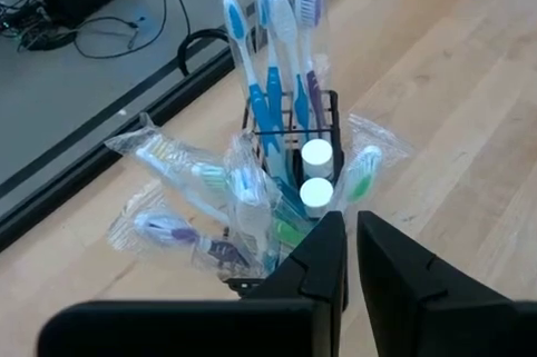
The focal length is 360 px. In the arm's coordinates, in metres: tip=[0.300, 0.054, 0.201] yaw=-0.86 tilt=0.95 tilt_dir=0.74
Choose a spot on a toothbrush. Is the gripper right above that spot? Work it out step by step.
Toothbrush: at (237, 29)
Going straight down, the gripper lands at: (340, 334)
Error right in the picture: about -0.061 m
Error up in the picture: about 0.156 m
Picture right, in the arm's axes = (cos(yaw), sin(yaw)) = (cos(-0.86), sin(-0.86)) = (0.652, -0.758)
Picture up, in the arm's axes = (-sin(yaw), cos(yaw)) = (0.758, 0.652)
Move = error right * picture right + error up * picture up = -0.061 * (0.652, -0.758) + 0.156 * (0.758, 0.652) = (0.078, 0.148) m
Target = tip + move = (0.300, 0.054) + (0.078, 0.148) = (0.378, 0.202) m
Length of the move = sqrt(0.078^2 + 0.148^2) = 0.167 m
Lined up (within 0.02 m)? 0.167 >= 0.02, so no
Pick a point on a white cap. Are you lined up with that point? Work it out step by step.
White cap: at (316, 151)
Going straight down, the gripper lands at: (340, 334)
Error right in the picture: about -0.013 m
Error up in the picture: about 0.103 m
Picture right, in the arm's axes = (cos(yaw), sin(yaw)) = (cos(-0.86), sin(-0.86)) = (0.652, -0.758)
Picture up, in the arm's axes = (-sin(yaw), cos(yaw)) = (0.758, 0.652)
Move = error right * picture right + error up * picture up = -0.013 * (0.652, -0.758) + 0.103 * (0.758, 0.652) = (0.070, 0.077) m
Target = tip + move = (0.300, 0.054) + (0.070, 0.077) = (0.370, 0.131) m
Length of the move = sqrt(0.070^2 + 0.077^2) = 0.104 m
Lined up (within 0.02 m)? 0.104 >= 0.02, so no
